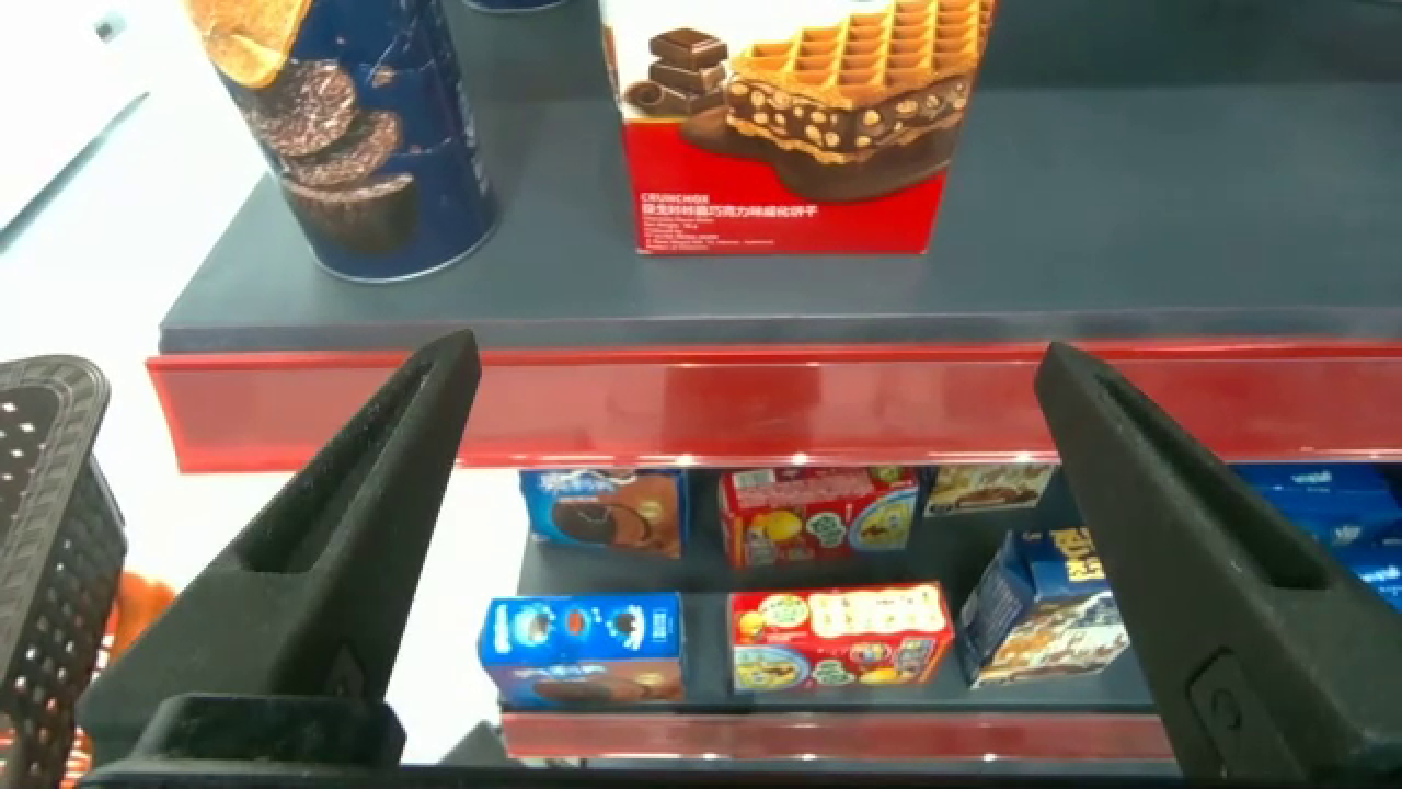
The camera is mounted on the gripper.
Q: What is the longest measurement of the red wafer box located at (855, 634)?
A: 5.9 inches
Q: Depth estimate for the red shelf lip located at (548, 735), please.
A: 20.5 inches
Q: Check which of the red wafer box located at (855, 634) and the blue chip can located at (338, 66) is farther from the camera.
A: The red wafer box
